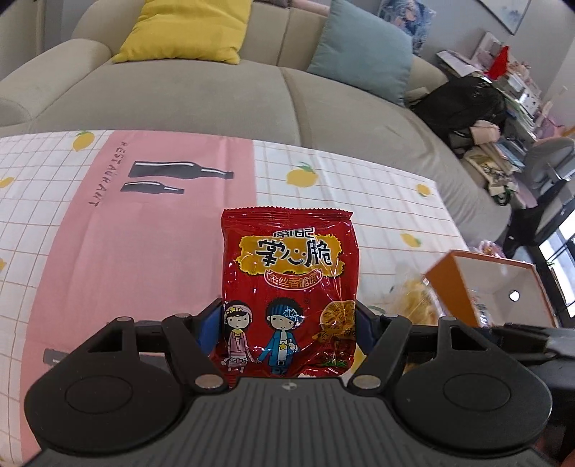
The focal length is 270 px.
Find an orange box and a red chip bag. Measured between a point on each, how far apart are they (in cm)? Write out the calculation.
Orange box: pixel (507, 287), depth ≈ 40.5 cm
Red chip bag: pixel (290, 263), depth ≈ 13.8 cm
Difference in the image plane ≈ 45.4 cm
Depth difference = 40.5 - 13.8 = 26.7 cm
Distance = sqrt(difference in the image plane^2 + depth difference^2) = sqrt(45.4^2 + 26.7^2) = 52.7 cm
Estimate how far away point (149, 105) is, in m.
0.490
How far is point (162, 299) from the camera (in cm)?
26.5
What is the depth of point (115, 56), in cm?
59.9
